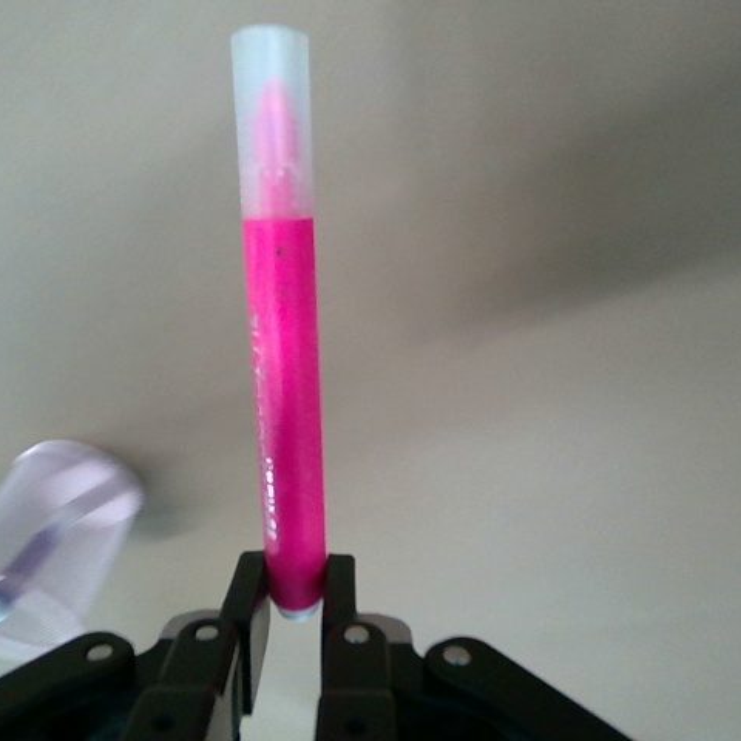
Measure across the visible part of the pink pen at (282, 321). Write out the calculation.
Physical span ≈ 1.5 cm
Edge pixels: (249, 323), (317, 320)
Span in the image = sqrt((317 - 249)^2 + (323 - 320)^2) = 68 px
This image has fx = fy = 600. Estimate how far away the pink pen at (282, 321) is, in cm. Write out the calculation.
Depth = focal length * physical span / span in the image = 600 * 1.5 / 68 = 13.2 cm
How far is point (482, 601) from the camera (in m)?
0.413
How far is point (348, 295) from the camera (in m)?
0.272
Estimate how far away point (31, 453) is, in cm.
38.2
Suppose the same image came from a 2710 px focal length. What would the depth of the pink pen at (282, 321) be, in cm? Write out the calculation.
Depth = focal length * physical span / span in the image = 2710 * 1.5 / 68 = 59.8 cm
